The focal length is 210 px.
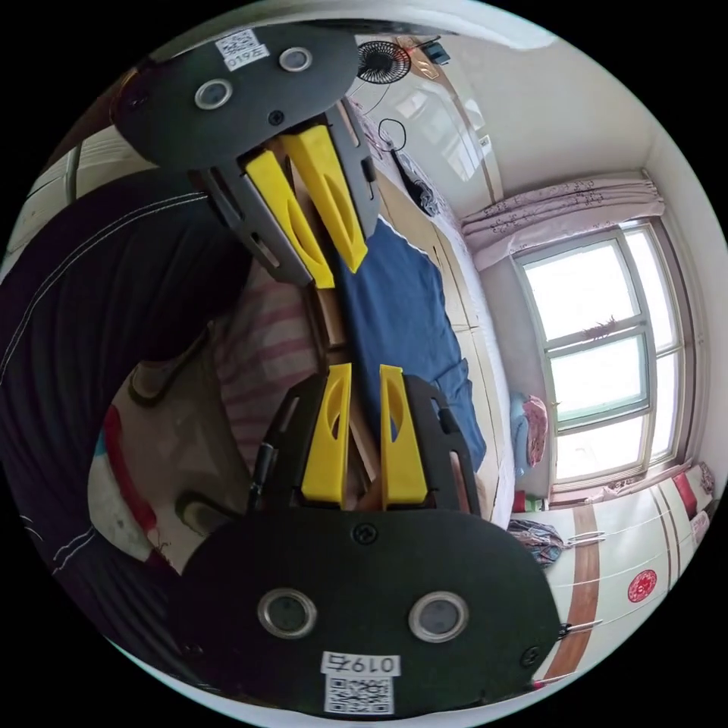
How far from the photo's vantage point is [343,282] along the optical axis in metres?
0.296

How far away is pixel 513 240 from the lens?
199.5 centimetres

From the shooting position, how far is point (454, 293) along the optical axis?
0.917 meters

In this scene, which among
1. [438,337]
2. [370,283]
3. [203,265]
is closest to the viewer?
[203,265]

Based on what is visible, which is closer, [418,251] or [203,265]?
[203,265]

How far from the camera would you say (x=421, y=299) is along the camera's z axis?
0.480 meters

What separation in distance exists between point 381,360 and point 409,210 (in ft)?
2.535

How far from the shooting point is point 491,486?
850 mm

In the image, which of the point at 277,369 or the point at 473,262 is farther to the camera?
the point at 473,262

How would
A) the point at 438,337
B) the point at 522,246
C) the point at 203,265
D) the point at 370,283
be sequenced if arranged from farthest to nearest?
the point at 522,246 → the point at 438,337 → the point at 370,283 → the point at 203,265

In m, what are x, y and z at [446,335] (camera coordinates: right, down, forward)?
(0.231, -0.088, 0.553)

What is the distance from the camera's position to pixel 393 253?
42.8 centimetres

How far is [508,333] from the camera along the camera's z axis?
8.183 ft

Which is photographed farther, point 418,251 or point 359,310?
point 418,251

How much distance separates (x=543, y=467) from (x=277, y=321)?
3931 millimetres

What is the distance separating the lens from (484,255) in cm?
227.6

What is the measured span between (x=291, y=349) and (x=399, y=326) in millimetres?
193

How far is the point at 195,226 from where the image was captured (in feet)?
0.631

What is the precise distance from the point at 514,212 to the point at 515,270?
2.549 ft

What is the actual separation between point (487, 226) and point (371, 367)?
3.063 m

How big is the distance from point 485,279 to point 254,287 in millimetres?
3021

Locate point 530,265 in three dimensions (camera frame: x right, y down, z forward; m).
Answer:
(2.485, -1.498, 2.353)

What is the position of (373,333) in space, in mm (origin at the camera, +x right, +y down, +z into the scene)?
(18, -52, 319)
